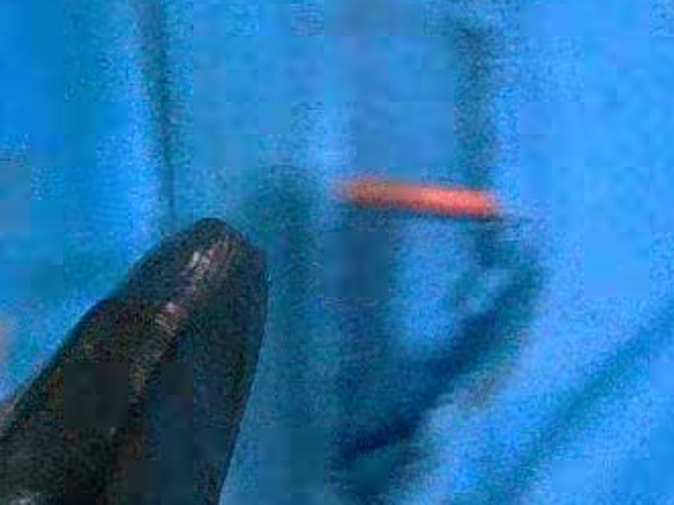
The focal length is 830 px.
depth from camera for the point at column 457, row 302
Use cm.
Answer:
I'd estimate 15.7 cm.
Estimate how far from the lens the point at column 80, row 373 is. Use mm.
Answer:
It's about 74 mm away.
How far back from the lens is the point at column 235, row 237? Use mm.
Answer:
The point at column 235, row 237 sits about 100 mm away.
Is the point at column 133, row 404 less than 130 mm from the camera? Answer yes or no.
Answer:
Yes.
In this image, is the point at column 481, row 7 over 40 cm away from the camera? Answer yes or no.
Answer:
No.
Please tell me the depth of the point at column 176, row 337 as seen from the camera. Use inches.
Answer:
Estimated at 3.1 in.
